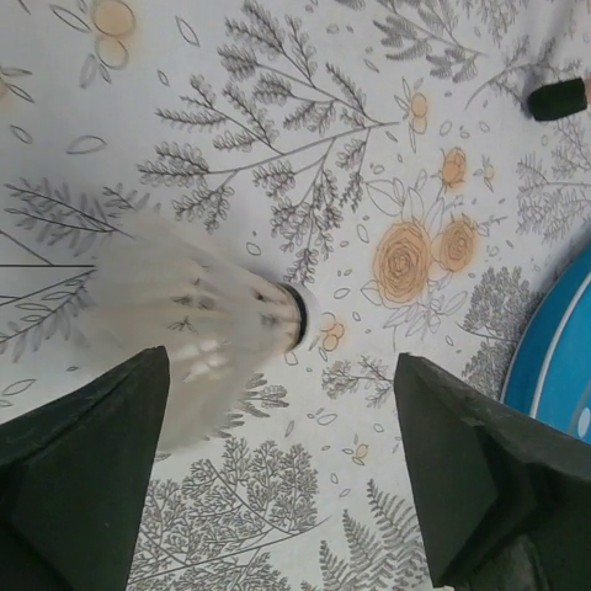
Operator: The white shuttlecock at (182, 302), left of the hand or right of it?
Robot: left
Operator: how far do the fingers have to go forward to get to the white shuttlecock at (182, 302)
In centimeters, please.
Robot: 3.7 cm
